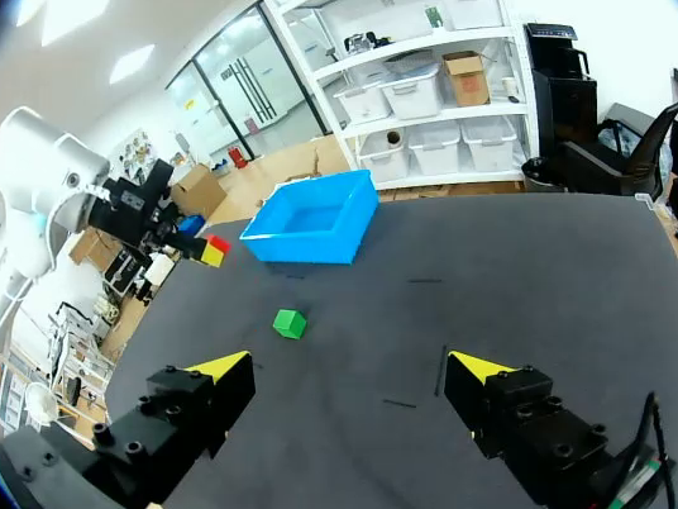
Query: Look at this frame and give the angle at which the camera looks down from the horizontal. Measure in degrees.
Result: 39
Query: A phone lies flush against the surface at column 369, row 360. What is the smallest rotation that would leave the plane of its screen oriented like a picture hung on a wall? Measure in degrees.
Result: 90
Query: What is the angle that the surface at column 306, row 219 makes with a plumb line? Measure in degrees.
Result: 87
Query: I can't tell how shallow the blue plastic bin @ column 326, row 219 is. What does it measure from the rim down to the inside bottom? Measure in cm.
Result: 6.8
